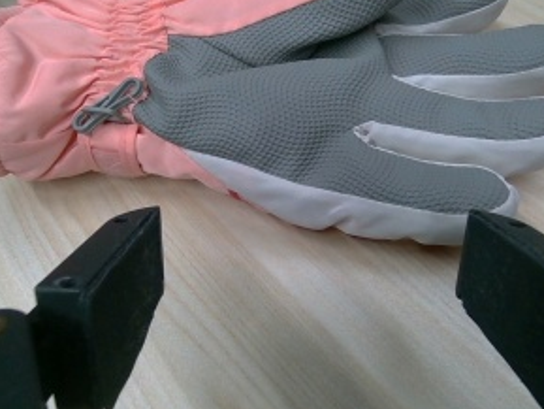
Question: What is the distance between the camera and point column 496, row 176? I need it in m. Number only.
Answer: 0.126

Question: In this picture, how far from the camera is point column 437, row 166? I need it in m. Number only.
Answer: 0.130

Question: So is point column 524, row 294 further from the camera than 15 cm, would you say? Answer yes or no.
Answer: No.

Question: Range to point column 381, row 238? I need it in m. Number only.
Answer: 0.137

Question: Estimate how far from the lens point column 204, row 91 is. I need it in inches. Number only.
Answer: 5.1

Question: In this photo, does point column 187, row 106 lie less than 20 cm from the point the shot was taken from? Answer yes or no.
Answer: Yes.

